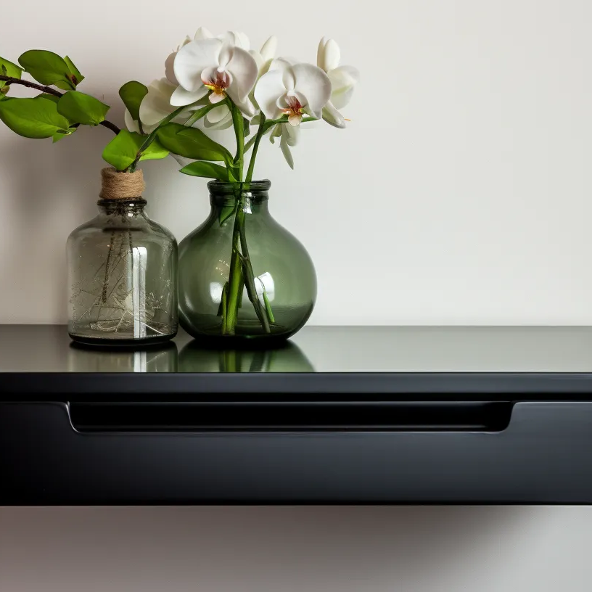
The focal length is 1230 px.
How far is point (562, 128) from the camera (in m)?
1.191
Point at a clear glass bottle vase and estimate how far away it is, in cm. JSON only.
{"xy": [121, 270], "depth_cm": 108.2}
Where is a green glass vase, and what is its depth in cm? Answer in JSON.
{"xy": [243, 270], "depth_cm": 106.5}
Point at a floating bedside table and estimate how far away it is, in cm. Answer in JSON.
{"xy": [289, 420], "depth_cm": 100.4}
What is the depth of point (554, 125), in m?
1.191
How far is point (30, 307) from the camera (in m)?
1.191
